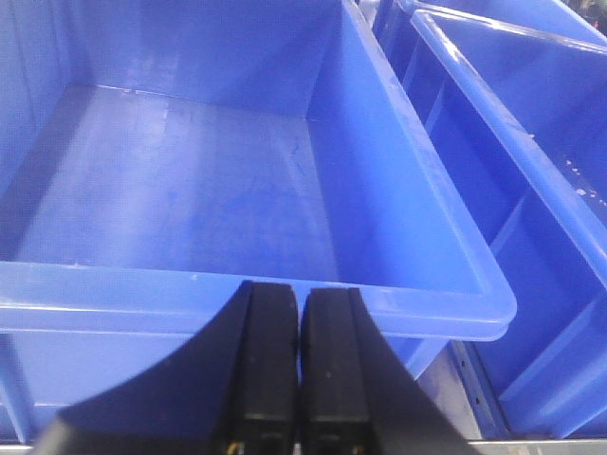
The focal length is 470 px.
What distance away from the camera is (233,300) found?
0.11m

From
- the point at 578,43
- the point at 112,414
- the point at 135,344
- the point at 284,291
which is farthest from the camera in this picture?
the point at 578,43

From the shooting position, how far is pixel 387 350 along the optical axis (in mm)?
91

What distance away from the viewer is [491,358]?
1.298 ft

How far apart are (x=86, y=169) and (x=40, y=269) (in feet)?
1.05

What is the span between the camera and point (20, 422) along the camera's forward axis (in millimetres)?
262

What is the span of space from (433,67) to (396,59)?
11.5 cm

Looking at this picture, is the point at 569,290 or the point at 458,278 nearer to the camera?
the point at 458,278

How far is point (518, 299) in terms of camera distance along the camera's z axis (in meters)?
0.37

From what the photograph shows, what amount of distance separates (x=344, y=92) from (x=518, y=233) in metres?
0.23

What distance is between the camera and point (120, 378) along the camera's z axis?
0.798 ft

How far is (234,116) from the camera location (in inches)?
24.45

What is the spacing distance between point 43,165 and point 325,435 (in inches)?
18.75

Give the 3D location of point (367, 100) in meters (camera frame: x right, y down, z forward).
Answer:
(0.069, -0.097, 0.429)

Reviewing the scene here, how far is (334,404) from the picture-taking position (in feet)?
0.25

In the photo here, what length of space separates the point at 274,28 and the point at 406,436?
570mm

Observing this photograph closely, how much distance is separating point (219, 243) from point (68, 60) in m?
0.32

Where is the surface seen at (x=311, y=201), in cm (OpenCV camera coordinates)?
(2.2, -0.6, 51.9)

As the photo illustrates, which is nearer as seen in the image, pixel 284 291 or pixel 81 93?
pixel 284 291

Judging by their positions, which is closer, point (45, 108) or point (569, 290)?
point (569, 290)

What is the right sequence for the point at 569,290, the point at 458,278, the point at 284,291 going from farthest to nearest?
the point at 569,290 > the point at 458,278 > the point at 284,291

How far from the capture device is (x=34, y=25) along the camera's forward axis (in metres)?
0.47

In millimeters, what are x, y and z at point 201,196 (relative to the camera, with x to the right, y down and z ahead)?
(-93, -10, 486)
